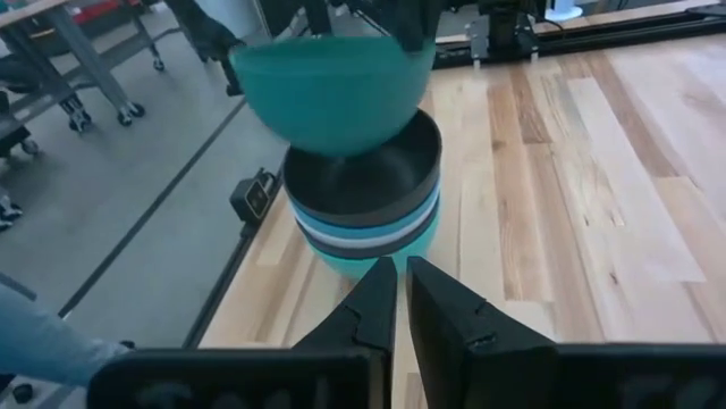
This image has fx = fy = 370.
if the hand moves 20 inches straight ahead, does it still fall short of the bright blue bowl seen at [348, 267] no
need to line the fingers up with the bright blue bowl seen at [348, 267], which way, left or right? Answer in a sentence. Relative to the end effector, the bright blue bowl seen at [348, 267] falls on the left.
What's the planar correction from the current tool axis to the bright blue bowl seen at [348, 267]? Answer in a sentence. In the end effector's frame, pointing the fingers straight at the bright blue bowl seen at [348, 267] calls for a shift of 1.0 inches left and 4.7 inches down.
